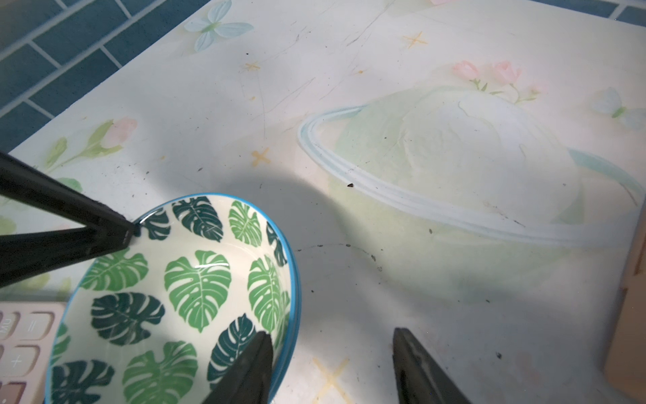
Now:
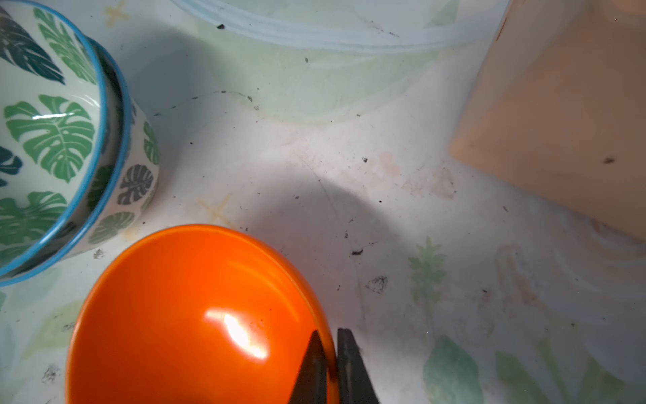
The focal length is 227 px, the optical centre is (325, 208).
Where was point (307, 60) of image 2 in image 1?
[431, 231]
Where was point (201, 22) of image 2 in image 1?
[332, 178]
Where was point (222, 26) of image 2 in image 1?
[351, 185]
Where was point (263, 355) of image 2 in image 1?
out of view
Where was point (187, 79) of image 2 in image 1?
[314, 226]
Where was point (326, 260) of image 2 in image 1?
out of view
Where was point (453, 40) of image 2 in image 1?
[585, 241]
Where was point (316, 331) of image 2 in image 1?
moved
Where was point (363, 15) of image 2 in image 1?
[485, 199]
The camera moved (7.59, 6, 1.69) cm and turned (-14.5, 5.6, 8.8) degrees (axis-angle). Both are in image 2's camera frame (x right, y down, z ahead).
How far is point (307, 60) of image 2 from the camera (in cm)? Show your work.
In image 1: (431, 231)
Lens distortion: small, but non-square pixels can throw off triangulation
Estimated depth: about 16.4 cm
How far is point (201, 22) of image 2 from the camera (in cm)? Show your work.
In image 1: (332, 178)
Lens distortion: small, but non-square pixels can throw off triangulation
Estimated depth: about 17.9 cm
